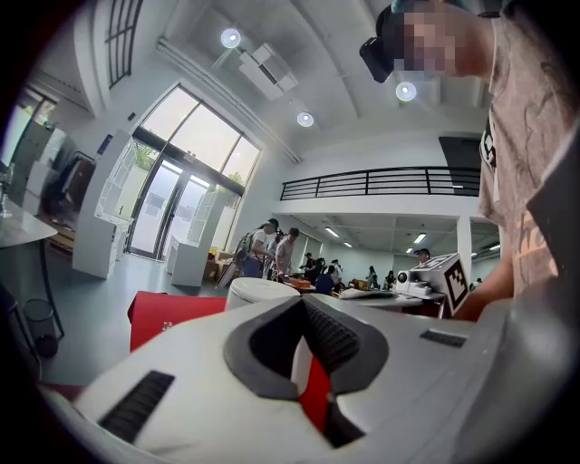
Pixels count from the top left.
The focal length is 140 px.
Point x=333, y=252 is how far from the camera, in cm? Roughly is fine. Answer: 523 centimeters.
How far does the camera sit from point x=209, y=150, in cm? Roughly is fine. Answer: 267 centimeters.
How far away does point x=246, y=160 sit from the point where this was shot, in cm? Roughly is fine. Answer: 333 centimeters.
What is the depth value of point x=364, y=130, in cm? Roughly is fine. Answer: 281 centimeters.
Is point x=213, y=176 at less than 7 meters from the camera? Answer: Yes.
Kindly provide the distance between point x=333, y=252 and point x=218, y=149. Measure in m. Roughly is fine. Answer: 5.08 meters.
